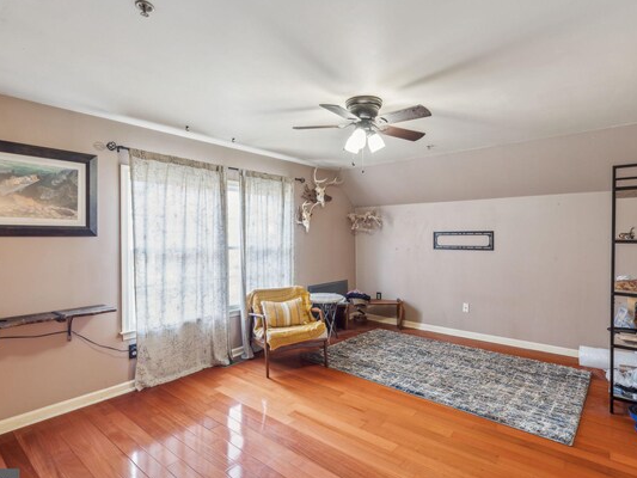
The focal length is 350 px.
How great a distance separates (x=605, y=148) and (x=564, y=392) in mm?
2442

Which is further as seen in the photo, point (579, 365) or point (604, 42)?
point (579, 365)

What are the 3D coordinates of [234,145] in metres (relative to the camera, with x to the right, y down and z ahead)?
(-0.96, -1.08, 4.04)

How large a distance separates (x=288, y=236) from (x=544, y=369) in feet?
10.9

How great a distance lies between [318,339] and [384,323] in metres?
2.20

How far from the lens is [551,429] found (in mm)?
2553

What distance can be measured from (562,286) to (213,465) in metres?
4.30

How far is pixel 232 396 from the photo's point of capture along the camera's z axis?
318 centimetres

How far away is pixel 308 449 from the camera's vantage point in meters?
2.35

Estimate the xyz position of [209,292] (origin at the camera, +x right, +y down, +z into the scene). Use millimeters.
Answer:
(-1190, 582, 3837)

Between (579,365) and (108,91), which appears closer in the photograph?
(108,91)

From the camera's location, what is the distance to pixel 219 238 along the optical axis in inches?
154

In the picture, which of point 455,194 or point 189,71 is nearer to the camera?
point 189,71

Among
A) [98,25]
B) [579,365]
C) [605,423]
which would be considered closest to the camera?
[98,25]

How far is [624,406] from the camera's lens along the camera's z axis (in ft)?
9.47

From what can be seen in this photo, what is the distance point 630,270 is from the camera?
3.92 meters

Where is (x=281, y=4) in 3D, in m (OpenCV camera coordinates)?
(-0.17, -1.06, 1.59)

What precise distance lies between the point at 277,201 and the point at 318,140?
1105mm

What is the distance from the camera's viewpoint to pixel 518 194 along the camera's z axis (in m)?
4.53

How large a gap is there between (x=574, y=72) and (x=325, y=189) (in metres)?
3.51

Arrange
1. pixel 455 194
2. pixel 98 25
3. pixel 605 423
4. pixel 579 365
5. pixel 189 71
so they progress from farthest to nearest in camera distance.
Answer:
pixel 455 194, pixel 579 365, pixel 605 423, pixel 189 71, pixel 98 25

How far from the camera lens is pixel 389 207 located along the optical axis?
577 centimetres

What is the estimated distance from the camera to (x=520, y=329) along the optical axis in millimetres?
4560
